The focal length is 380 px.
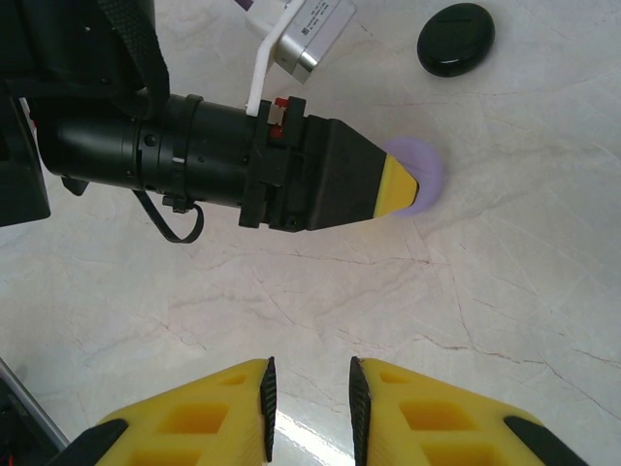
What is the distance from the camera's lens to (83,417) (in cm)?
37.3

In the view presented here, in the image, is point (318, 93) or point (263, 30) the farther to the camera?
point (318, 93)

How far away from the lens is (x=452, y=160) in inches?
9.86

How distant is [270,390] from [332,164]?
127 millimetres

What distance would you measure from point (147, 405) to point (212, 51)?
0.412m

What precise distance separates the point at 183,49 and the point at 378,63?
0.252 metres

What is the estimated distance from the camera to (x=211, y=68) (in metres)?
0.400

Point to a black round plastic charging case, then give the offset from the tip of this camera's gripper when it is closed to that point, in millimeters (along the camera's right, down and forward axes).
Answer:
(456,38), offset (98, -164, 157)

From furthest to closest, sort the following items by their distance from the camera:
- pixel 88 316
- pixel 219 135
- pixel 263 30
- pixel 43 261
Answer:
pixel 43 261 → pixel 88 316 → pixel 263 30 → pixel 219 135

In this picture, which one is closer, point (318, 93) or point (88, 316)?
point (318, 93)

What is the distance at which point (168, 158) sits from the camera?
17.1 centimetres

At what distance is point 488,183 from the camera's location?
0.236m

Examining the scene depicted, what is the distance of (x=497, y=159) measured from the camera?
0.776 feet

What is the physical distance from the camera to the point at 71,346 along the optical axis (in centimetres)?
41.0

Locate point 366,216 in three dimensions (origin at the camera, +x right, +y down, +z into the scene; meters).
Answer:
(0.033, -0.009, 0.208)

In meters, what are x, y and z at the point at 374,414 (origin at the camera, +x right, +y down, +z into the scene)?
(0.011, 0.030, 0.064)

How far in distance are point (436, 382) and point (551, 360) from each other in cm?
16.8

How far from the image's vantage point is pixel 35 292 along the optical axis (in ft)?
1.549
